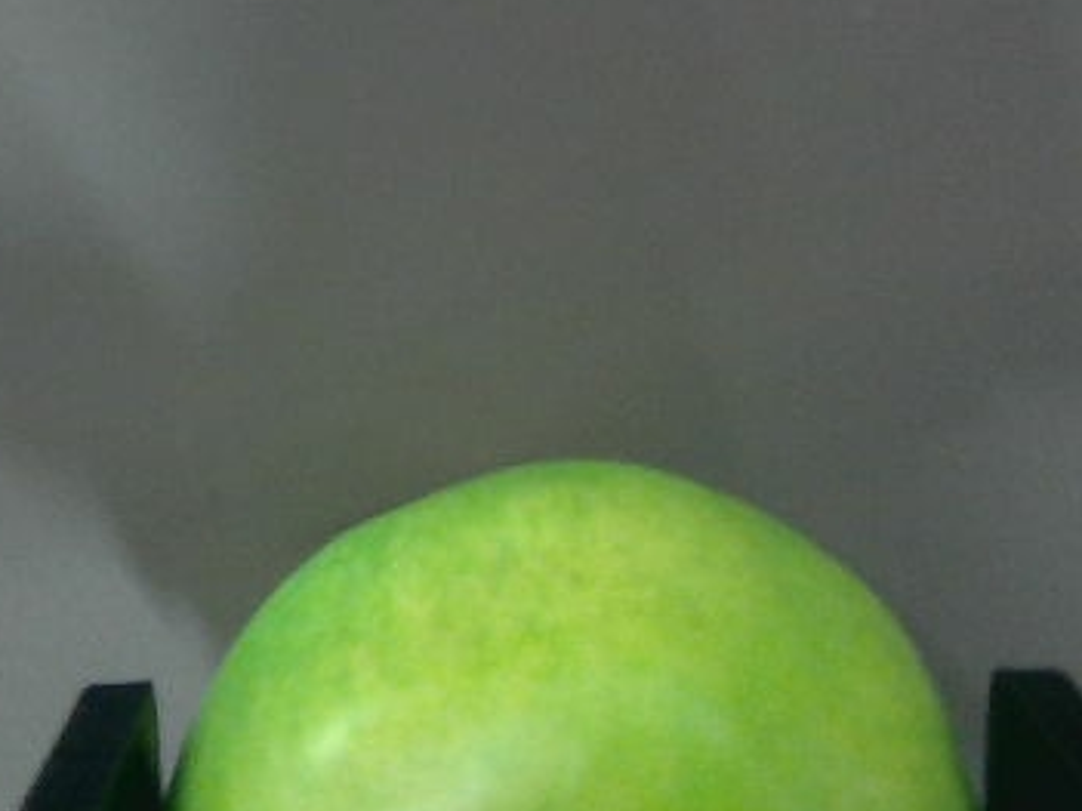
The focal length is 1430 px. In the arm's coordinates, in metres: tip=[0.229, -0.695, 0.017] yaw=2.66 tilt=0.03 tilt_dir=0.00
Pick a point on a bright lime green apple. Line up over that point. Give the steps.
Bright lime green apple: at (574, 698)
Where the gripper would land: (566, 715)
Offset right in the picture ≈ 0.000 m
Offset up in the picture ≈ 0.016 m
Picture right, in the arm's axes = (cos(yaw), sin(yaw)) = (cos(2.66), sin(2.66)) = (-0.886, 0.463)
Picture up, in the arm's axes = (-sin(yaw), cos(yaw)) = (-0.463, -0.886)
Move = offset right * picture right + offset up * picture up = 0.000 * (-0.886, 0.463) + 0.016 * (-0.463, -0.886) = (-0.007, -0.014) m
Target = tip + move = (0.229, -0.695) + (-0.007, -0.014) = (0.222, -0.709) m
Length of the move = sqrt((-0.007)^2 + (-0.014)^2) = 0.016 m
Already lined up (within 0.02 m)? 0.016 < 0.02, so yes
